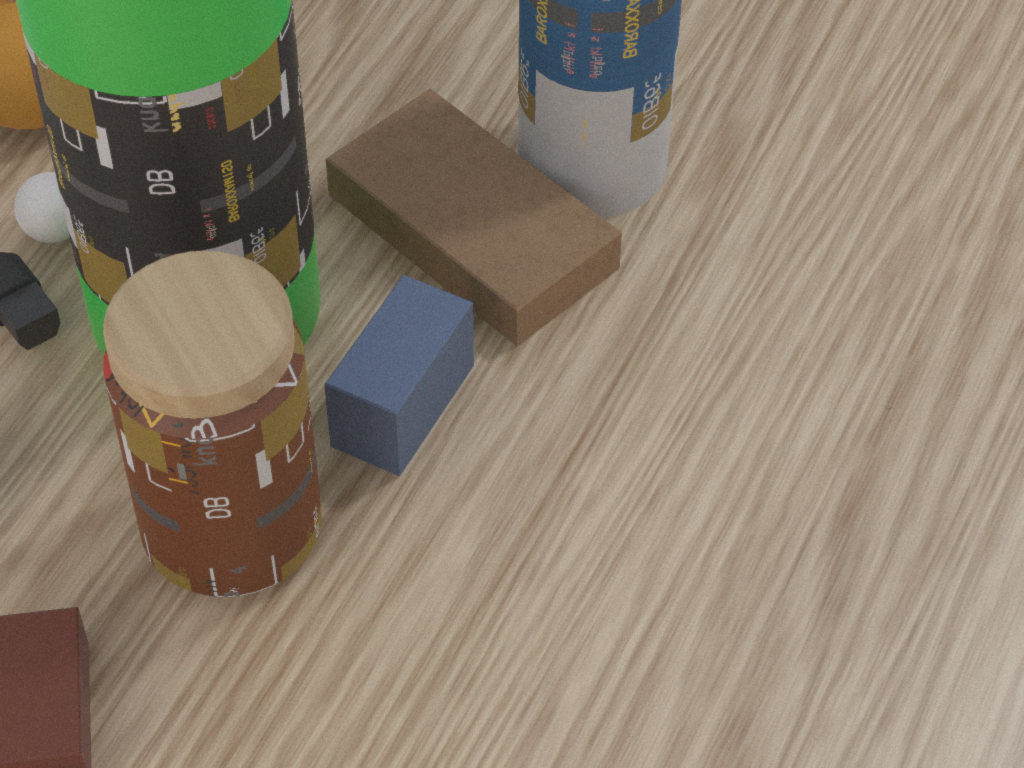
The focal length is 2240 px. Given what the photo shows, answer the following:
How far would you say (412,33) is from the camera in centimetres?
94.3

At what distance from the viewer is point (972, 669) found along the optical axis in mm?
757

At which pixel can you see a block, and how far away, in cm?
[400, 375], 78.3 cm

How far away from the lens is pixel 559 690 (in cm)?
75.1

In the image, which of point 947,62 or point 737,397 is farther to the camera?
point 947,62

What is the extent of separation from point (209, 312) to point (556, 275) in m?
0.18

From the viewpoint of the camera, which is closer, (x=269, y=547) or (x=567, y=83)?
(x=269, y=547)

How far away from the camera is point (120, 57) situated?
690 mm

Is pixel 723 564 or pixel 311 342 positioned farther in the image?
pixel 311 342

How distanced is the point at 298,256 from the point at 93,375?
0.308 ft

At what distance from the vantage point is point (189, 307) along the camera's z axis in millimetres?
699

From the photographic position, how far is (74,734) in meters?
0.71

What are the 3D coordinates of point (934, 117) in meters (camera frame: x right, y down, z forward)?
(0.173, -0.109, 0.915)

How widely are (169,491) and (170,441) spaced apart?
2.9cm

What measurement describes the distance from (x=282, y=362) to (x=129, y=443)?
6.0 centimetres

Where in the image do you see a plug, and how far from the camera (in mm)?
(25, 304), 830 mm

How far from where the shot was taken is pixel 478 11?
3.121 ft

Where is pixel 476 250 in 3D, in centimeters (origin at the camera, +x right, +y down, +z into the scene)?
(-1.3, -5.0, 84.0)

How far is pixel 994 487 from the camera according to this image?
803 mm
